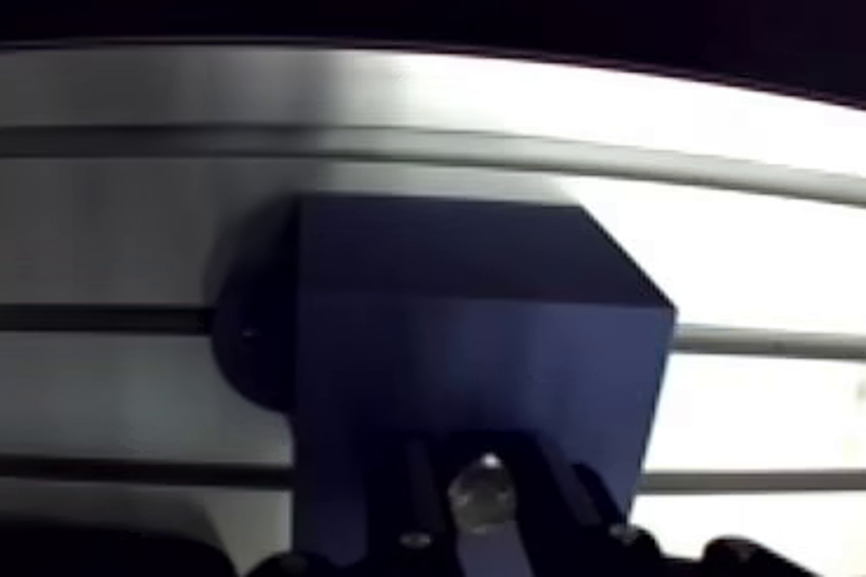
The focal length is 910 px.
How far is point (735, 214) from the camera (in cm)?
22.8
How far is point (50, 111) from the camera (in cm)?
21.4
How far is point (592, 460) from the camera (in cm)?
18.1
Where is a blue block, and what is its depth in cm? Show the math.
Position in the image: (482, 317)
Edges: (294, 379), (660, 379)
Span in the image = 660 - 294 = 366 px
Real span ≈ 7.3 cm
Distance = focal length · real span / span in the image = 910 · 7.3 / 366 = 18.2 cm
